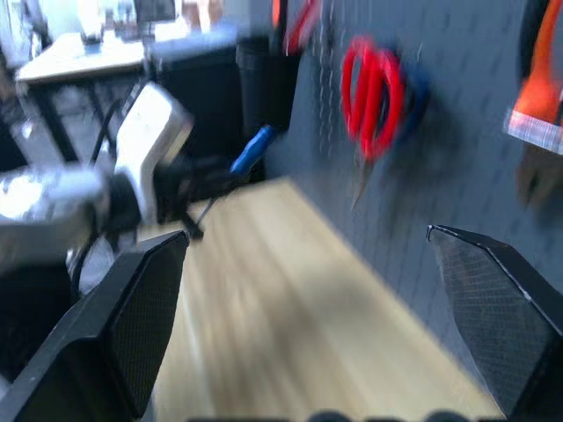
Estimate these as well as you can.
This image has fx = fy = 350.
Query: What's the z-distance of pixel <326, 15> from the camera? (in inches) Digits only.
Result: 14.7
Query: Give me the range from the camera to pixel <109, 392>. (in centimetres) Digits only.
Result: 6.4
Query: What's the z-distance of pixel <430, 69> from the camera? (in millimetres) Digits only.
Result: 258
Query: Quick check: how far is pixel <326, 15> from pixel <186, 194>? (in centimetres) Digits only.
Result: 25.2
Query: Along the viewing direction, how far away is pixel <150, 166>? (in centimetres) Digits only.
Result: 25.2
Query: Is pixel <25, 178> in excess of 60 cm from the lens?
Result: no
